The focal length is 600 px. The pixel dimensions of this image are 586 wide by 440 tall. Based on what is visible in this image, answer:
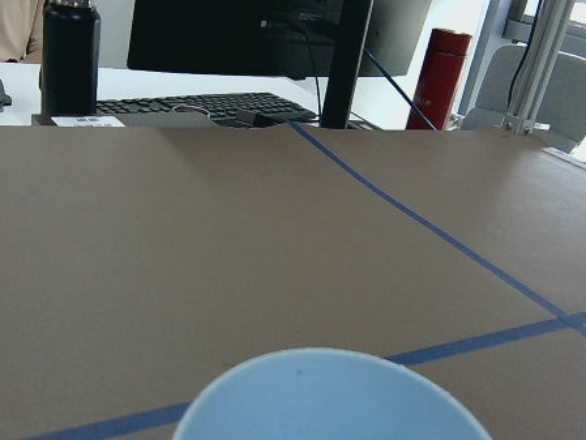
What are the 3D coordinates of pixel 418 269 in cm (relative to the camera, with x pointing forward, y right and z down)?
(44.9, 9.2, 3.6)

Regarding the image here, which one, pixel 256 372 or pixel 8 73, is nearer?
pixel 256 372

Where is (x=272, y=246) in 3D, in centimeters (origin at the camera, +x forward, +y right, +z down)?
(43.9, -1.5, 1.9)

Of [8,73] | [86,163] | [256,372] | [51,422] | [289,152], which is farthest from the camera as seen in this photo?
[8,73]

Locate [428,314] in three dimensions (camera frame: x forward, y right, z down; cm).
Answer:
(39.3, 8.7, 6.0)

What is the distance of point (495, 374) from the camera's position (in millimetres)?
348

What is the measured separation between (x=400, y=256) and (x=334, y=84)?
1.328ft

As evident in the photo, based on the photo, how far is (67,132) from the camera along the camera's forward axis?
1.881 feet

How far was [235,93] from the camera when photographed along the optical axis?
3.843ft

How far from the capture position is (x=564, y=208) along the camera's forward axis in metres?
0.643

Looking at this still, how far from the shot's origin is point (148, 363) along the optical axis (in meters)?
0.299

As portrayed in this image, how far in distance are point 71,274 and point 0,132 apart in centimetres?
26.1

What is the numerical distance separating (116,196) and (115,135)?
14.9 centimetres

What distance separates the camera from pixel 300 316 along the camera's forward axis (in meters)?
0.362

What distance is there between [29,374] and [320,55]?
0.693 meters

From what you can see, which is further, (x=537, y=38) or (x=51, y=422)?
(x=537, y=38)

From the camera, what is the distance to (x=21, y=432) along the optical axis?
0.245m

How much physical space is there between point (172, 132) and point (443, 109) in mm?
494

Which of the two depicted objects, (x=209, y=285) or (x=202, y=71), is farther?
(x=202, y=71)

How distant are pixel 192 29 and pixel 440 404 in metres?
0.622

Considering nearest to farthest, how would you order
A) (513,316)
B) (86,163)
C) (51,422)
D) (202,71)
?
(51,422), (513,316), (86,163), (202,71)

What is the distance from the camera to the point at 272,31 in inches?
31.43

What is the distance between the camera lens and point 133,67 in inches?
27.87
